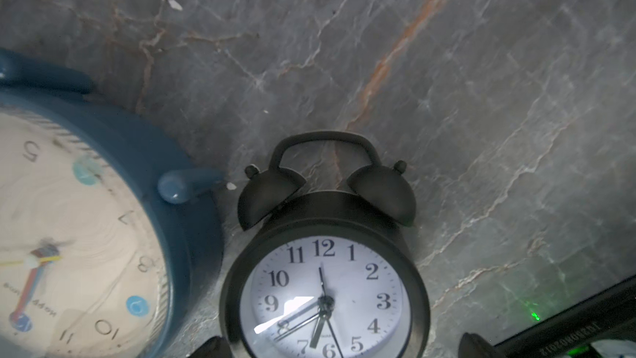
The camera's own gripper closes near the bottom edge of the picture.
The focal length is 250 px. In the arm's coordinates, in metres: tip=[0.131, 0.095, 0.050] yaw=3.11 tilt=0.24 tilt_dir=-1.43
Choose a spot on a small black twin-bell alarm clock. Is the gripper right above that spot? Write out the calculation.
Small black twin-bell alarm clock: pixel (323, 300)
Going straight down, the gripper lands at: (347, 326)
Error right in the picture ≈ -0.010 m
Error up in the picture ≈ 0.012 m
Picture right, in the arm's axes = (cos(yaw), sin(yaw)) = (cos(3.11), sin(3.11)) = (-1.000, 0.032)
Picture up, in the arm's axes = (-sin(yaw), cos(yaw)) = (-0.032, -1.000)
Move = error right × picture right + error up × picture up = -0.010 × (-1.000, 0.032) + 0.012 × (-0.032, -1.000) = (0.010, -0.012) m
Target = tip + move = (0.131, 0.095) + (0.010, -0.012) = (0.141, 0.083) m
Length of the move = √(0.010² + (-0.012)²) = 0.016 m
Lined up (within 0.02 m)? 0.016 < 0.02, so yes
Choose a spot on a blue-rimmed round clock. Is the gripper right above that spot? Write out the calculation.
Blue-rimmed round clock: pixel (76, 247)
Going straight down, the gripper lands at: (347, 326)
Error right in the picture ≈ -0.116 m
Error up in the picture ≈ 0.030 m
Picture right, in the arm's axes = (cos(yaw), sin(yaw)) = (cos(3.11), sin(3.11)) = (-1.000, 0.032)
Picture up, in the arm's axes = (-sin(yaw), cos(yaw)) = (-0.032, -1.000)
Move = error right × picture right + error up × picture up = -0.116 × (-1.000, 0.032) + 0.030 × (-0.032, -1.000) = (0.115, -0.034) m
Target = tip + move = (0.131, 0.095) + (0.115, -0.034) = (0.246, 0.061) m
Length of the move = √(0.115² + (-0.034)²) = 0.120 m
Lined up (within 0.02 m)? 0.120 ≥ 0.02, so no
